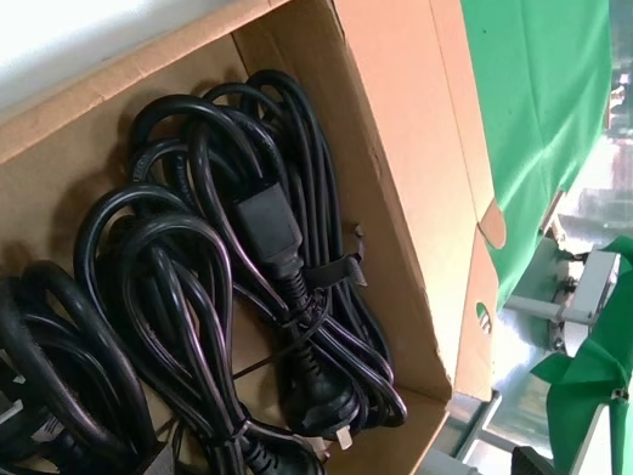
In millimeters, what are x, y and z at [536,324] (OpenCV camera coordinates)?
(1375, 548, 2956)

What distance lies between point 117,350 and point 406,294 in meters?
0.152

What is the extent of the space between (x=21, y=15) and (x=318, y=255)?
14.1cm

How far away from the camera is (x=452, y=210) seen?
363 mm

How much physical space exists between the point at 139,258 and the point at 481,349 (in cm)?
27.4

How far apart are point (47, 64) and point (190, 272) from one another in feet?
0.273

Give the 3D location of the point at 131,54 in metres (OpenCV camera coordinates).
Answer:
(-0.048, -0.048, 0.124)

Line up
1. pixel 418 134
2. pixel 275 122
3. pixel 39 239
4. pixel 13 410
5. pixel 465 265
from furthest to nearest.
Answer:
pixel 465 265 > pixel 418 134 > pixel 275 122 > pixel 39 239 > pixel 13 410

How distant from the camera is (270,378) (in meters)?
0.246

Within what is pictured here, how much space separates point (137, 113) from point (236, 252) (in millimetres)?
63

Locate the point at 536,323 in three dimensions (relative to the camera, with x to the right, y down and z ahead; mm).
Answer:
(1374, 540, 2953)

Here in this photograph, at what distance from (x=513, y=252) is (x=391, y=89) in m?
0.285

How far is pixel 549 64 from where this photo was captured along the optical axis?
50.7 centimetres

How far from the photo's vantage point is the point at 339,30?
0.179 meters

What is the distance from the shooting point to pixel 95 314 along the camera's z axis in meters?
0.141

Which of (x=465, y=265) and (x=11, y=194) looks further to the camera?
(x=465, y=265)

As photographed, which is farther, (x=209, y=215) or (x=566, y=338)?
(x=566, y=338)

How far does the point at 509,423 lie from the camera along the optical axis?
2.790m

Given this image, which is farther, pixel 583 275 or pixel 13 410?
pixel 583 275

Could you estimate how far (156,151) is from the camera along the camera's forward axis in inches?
6.68

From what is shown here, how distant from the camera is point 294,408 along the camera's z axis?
22.9cm

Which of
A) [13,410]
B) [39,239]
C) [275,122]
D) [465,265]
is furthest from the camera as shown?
[465,265]

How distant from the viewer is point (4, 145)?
105 millimetres
